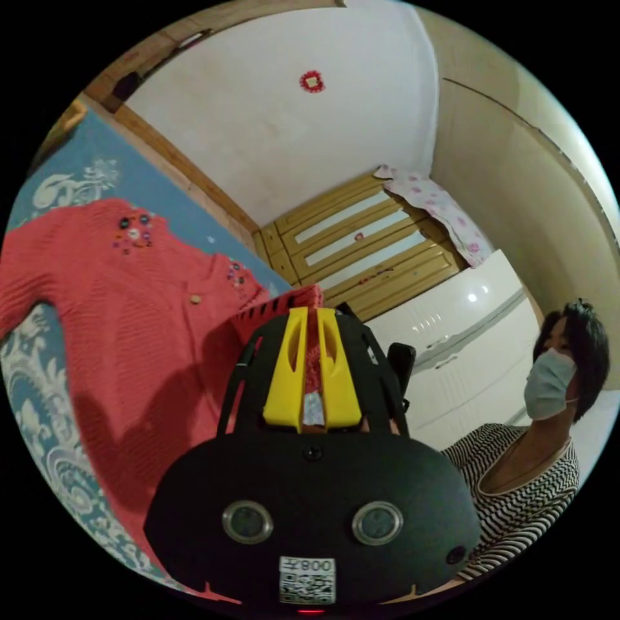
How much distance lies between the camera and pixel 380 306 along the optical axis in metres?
2.39

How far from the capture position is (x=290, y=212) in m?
3.18

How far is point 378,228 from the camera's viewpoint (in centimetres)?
263.9

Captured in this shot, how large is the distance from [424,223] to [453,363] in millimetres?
2178

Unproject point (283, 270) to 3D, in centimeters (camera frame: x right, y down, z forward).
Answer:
(-49.8, -79.0, 302.6)

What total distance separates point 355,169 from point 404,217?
1.33 metres

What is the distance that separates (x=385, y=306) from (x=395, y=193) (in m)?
2.09

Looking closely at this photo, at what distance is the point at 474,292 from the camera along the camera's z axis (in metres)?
1.90

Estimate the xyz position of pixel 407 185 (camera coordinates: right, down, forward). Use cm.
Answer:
(171.8, -235.7, 249.2)

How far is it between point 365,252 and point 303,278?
42.62 inches

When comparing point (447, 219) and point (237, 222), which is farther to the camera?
point (237, 222)

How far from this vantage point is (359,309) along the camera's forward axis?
8.089ft

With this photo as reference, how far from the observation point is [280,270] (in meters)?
3.02

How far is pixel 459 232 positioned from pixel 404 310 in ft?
4.97

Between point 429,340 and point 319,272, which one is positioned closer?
point 429,340

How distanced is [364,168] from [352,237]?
1.57 m

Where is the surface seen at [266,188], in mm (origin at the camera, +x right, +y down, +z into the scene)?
(-786, -2166, 2560)

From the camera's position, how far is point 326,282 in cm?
274.0

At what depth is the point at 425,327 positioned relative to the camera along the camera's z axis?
2.08m

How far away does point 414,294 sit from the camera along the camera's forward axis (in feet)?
7.43
